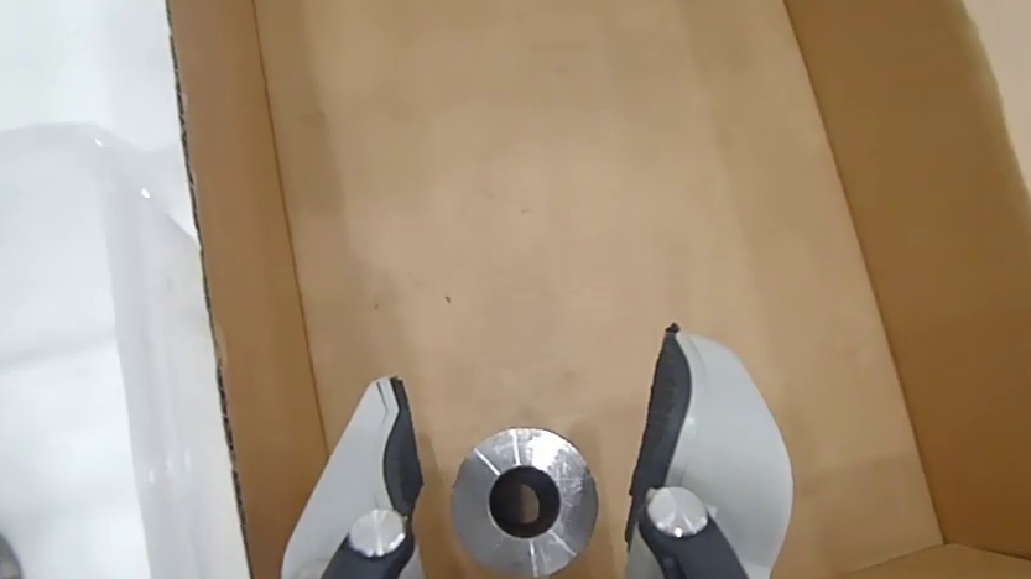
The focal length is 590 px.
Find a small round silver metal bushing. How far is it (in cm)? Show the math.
Position in the image: (524, 499)
Endpoints: (524, 427), (524, 577)
Size in the image = 577 - 427 = 150 px
True size ≈ 3.8 cm
Depth = focal length · true size / size in the image = 590 · 3.8 / 150 = 14.9 cm
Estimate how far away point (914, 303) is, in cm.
19.3
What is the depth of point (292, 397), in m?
0.18
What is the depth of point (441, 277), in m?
0.21
